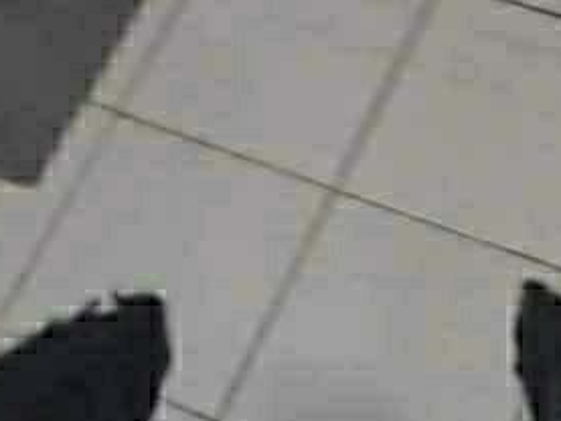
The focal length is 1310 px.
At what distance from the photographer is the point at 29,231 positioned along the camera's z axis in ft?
4.962

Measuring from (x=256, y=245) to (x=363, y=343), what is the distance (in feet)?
0.551

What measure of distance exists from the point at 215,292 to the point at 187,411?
0.135 m

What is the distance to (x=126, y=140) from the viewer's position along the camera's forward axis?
1.534 meters

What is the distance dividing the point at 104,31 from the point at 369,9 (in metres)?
0.322

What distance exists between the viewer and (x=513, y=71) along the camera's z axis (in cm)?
145.6

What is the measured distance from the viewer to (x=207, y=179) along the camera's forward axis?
4.883 feet

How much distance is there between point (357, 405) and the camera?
134.0cm

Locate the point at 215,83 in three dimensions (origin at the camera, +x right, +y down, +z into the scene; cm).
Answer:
(-7.4, -14.7, 153.8)

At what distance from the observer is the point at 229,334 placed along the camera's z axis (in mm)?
1405

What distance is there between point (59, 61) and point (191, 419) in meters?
0.486

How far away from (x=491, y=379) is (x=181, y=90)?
0.507 m

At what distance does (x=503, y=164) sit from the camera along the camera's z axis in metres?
1.413

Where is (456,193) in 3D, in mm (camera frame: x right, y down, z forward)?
(190, -19, 1412)

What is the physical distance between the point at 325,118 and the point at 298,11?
0.150 m

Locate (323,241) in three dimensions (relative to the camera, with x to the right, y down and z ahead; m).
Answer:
(0.046, 0.034, 1.425)

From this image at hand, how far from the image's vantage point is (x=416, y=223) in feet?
4.620

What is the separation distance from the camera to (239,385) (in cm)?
137.9
